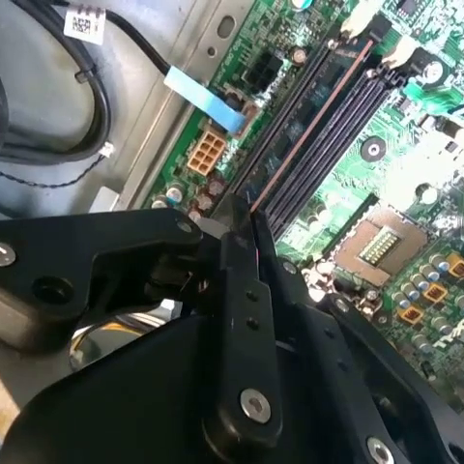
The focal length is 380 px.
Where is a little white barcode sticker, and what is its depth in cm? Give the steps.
Pixel: (84, 24)
Endpoints: (65, 21), (103, 26)
Apparent size = √((103 - 65)² + (26 - 21)²) = 38 px
Actual size ≈ 1.3 cm
Distance from the camera = focal length · actual size / apparent size = 380 · 1.3 / 38 = 13.0 cm
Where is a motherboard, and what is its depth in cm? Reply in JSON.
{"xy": [385, 145], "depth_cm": 17.8}
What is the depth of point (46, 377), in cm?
6.4
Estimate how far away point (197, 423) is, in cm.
6.3
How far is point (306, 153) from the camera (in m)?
0.174
